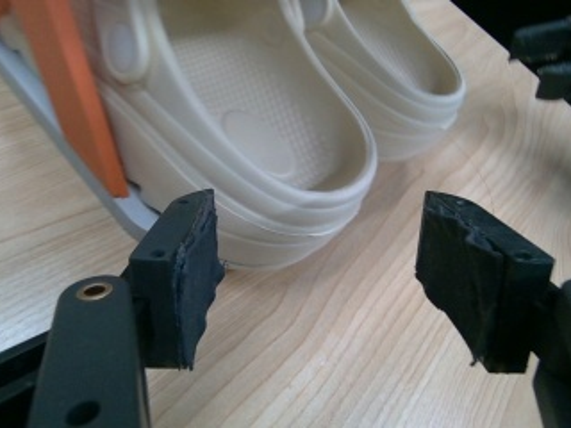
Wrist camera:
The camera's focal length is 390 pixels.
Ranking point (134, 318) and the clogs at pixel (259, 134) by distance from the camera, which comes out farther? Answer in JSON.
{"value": "clogs at pixel (259, 134)"}
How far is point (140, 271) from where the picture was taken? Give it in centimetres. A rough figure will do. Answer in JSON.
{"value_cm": 7}
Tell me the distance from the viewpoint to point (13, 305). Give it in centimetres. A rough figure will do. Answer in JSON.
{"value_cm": 14}
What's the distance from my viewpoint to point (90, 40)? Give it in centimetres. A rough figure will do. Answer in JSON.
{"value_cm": 14}
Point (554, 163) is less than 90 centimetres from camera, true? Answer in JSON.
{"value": true}
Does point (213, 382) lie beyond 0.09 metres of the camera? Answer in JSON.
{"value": true}
